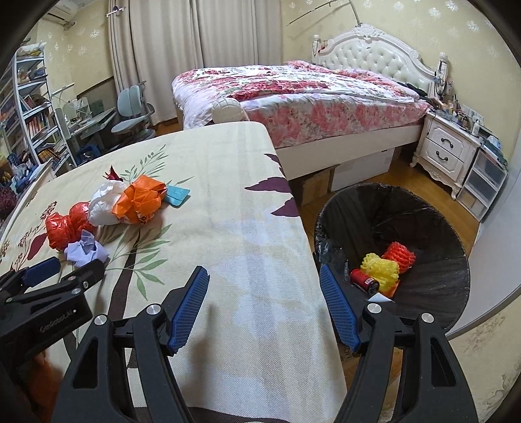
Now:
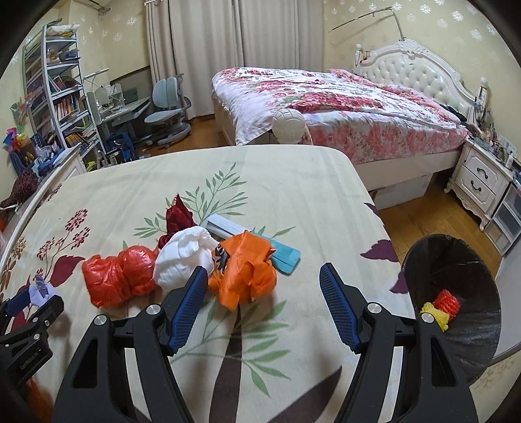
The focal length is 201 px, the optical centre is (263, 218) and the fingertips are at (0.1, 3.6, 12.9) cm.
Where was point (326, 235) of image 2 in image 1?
[217, 180]
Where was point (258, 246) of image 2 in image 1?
[149, 182]
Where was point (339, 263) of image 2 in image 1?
[222, 197]
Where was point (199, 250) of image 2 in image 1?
[115, 193]
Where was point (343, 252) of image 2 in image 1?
[229, 189]
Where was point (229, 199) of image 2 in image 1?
[152, 168]
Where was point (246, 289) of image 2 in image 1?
[132, 206]
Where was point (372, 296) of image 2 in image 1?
[249, 218]
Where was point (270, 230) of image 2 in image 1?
[174, 182]
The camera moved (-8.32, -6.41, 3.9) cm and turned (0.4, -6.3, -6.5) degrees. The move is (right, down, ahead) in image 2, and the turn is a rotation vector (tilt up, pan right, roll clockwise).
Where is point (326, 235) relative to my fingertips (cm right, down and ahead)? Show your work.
In image 1: (217, 180)
Lens distortion: small
Without the rotation = (217, 180) rotated by (-0.4, 6.3, 6.5) degrees = (244, 178)
Shift in x = 244 - 326 = -82 px
Pixels from centre = 244 - 263 = -19 px
Depth = (focal length * move right - pixels from centre * move ahead) / shift = (201 * (-8.32) - (-19) * 3.9) / (-82) = (-1672.32 - (-74.1)) / (-82) = -1598.22 / (-82) = 19.5 cm
Right of the camera ~ 6.4 cm
Down from the camera ~ 1.7 cm
Offset = (right, down, depth) - fingertips = (6.4, 1.7, 19.5) - (0.1, 3.6, 12.9) = (6.3, -1.9, 6.6) cm
Between the fingers? no
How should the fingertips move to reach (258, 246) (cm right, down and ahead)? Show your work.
In image 1: (149, 182)
Lens distortion: too large to triangulate
Depth ~ 13.8 cm
Right of the camera = (x - centre x) * depth / focal length = (258 - 263) * 13.8 / 201 = -0.3 cm
Down from the camera = (y - centre y) * depth / focal length = (246 - 218) * 13.8 / 201 = 1.9 cm
Offset = (right, down, depth) - fingertips = (-0.3, 1.9, 13.8) - (0.1, 3.6, 12.9) = (-0.4, -1.7, 0.9) cm
Between the fingers? maybe
